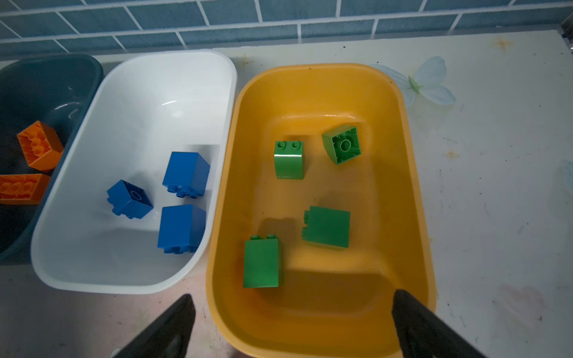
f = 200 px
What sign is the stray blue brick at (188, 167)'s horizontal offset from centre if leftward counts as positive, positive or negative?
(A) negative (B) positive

B

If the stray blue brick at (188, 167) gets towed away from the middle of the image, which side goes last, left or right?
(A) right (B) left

A

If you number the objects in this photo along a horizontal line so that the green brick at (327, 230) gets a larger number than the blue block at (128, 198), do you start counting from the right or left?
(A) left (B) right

A

